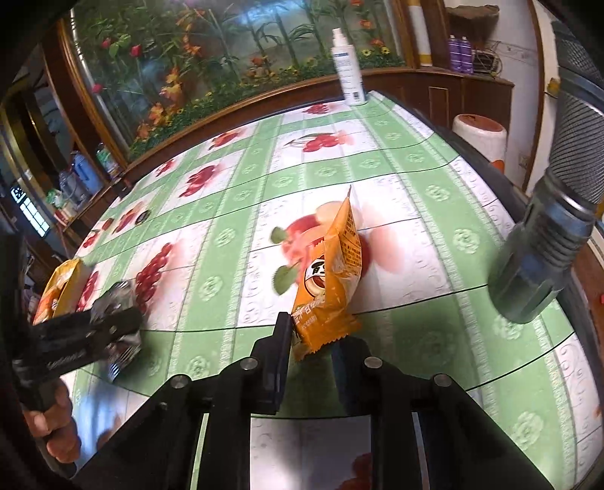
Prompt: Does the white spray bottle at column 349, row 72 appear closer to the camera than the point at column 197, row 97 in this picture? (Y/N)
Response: Y

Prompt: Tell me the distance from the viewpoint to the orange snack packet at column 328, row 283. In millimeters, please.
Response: ~114 mm

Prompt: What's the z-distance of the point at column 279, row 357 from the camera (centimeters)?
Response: ~8.3 cm

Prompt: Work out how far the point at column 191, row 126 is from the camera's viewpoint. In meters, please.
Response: ~0.976 m

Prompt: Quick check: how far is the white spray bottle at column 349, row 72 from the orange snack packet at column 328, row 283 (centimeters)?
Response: ~42.6 cm

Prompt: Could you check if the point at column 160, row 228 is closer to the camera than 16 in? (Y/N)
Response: Y

